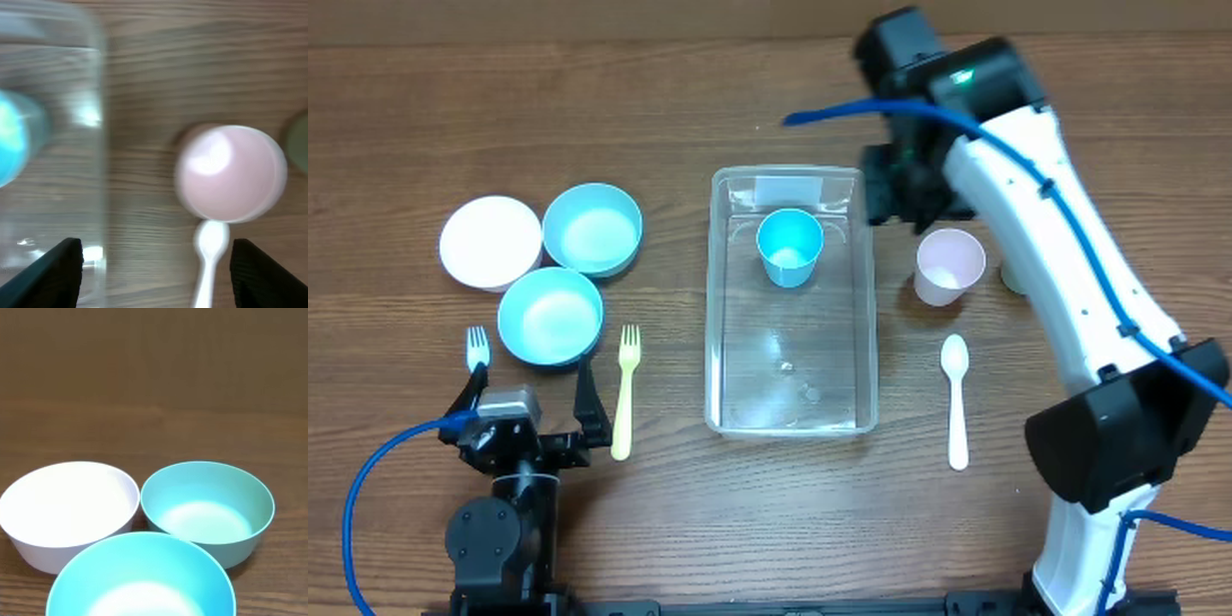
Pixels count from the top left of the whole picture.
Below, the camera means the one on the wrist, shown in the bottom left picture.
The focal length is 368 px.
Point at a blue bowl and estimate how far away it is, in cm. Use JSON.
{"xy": [140, 597], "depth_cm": 28.1}
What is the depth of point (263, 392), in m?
0.599
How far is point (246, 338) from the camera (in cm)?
55.7
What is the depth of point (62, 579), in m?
0.245
